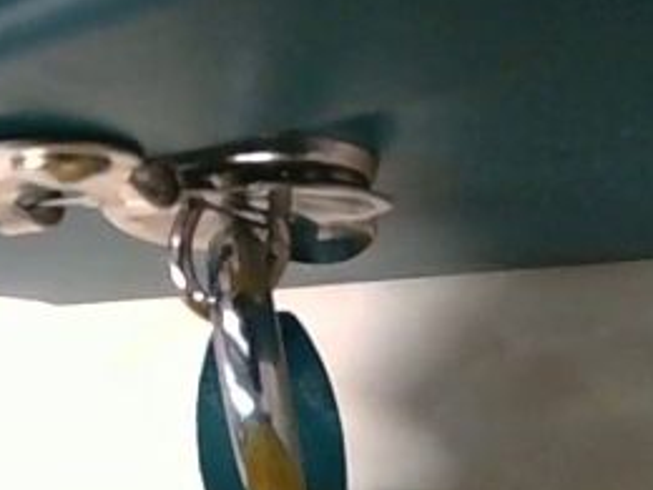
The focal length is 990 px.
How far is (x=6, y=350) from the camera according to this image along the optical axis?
0.515ft

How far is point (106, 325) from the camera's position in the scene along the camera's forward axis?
0.14m

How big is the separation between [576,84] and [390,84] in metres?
0.01

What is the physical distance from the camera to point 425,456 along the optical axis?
10.7cm

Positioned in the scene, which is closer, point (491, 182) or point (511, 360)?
point (491, 182)

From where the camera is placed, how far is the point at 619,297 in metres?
0.10

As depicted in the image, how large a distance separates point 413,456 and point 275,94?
2.50 inches

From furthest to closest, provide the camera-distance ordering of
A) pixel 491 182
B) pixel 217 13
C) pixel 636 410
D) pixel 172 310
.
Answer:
pixel 172 310, pixel 636 410, pixel 491 182, pixel 217 13

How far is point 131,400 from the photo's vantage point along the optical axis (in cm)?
13.7

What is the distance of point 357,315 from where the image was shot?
0.378 feet

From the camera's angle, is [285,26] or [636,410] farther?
[636,410]

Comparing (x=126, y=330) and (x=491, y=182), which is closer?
(x=491, y=182)

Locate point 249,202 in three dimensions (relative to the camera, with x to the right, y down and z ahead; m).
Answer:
(-0.005, -0.003, 0.070)

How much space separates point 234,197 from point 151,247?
35 mm

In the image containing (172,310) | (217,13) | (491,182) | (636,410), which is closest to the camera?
(217,13)

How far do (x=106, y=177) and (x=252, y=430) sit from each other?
0.82 inches

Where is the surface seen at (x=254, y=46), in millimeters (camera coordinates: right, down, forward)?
(-4, -10, 48)

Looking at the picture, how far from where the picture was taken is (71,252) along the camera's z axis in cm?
10.6

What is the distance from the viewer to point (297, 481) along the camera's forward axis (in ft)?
0.24

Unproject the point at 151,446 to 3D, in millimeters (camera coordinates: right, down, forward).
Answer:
(-24, 27, 133)

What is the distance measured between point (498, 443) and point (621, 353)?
0.02 metres

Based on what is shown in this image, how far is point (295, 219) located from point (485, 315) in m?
0.04

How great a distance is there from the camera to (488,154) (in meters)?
0.07
